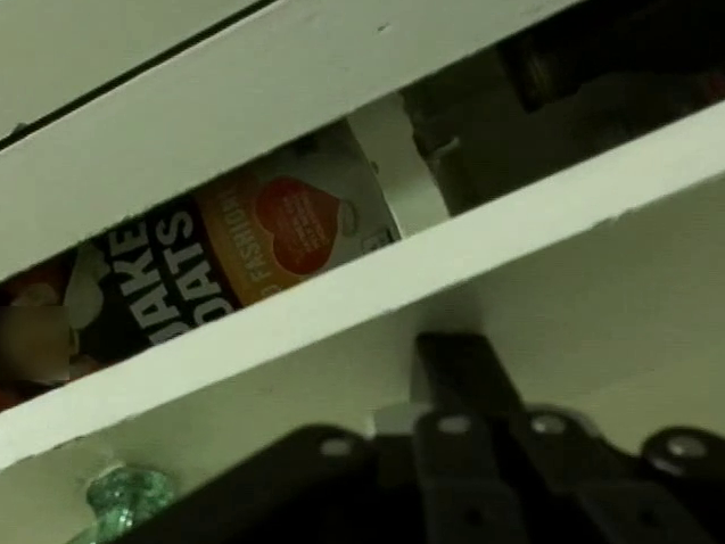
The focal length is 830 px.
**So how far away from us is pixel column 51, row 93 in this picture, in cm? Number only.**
30.5

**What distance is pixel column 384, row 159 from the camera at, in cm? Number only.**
32.5

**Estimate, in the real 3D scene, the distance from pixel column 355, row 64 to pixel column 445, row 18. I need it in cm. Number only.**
3.4

